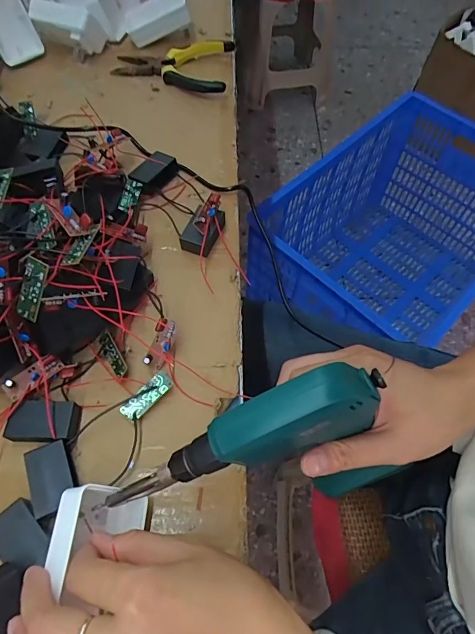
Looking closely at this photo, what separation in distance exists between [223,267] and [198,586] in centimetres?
26.9

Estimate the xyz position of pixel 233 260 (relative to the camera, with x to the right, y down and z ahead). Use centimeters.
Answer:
(-0.4, -5.5, 40.5)

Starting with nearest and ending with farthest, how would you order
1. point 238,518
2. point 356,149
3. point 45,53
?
point 238,518 → point 45,53 → point 356,149

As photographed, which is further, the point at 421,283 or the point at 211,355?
the point at 421,283

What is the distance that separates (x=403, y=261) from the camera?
1.329m

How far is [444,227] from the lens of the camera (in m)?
1.299

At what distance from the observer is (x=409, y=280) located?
1.294 metres

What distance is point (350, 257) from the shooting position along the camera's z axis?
1.338 meters

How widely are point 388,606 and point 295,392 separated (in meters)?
0.352

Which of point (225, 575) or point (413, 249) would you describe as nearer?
point (225, 575)

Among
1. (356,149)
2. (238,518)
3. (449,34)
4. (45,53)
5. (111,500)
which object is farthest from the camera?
(449,34)

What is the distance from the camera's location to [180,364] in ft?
1.129

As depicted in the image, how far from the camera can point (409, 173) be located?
1300 mm

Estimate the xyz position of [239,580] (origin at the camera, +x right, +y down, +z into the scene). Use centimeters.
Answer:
(0.1, 14.1, 22.1)

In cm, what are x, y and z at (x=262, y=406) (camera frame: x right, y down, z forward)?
(1.3, 4.8, 22.0)

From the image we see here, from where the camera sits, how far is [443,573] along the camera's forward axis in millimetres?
347

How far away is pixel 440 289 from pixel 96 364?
1.197 metres

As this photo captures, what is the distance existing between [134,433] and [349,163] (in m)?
1.008

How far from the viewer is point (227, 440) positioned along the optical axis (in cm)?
22.2

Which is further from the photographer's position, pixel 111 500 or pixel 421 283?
pixel 421 283

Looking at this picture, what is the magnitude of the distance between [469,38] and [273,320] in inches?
53.00

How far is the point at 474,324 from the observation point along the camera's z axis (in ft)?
4.018

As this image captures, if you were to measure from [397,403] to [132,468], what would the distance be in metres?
0.198
